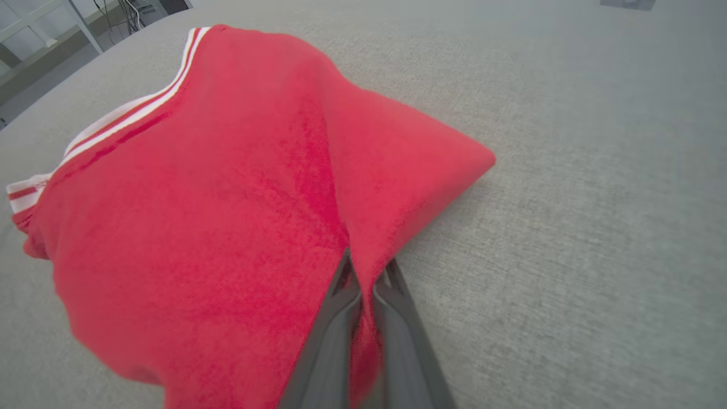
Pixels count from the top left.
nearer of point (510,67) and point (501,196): point (501,196)
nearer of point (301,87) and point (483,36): point (301,87)
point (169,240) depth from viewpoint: 12 centimetres
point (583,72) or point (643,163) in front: point (643,163)
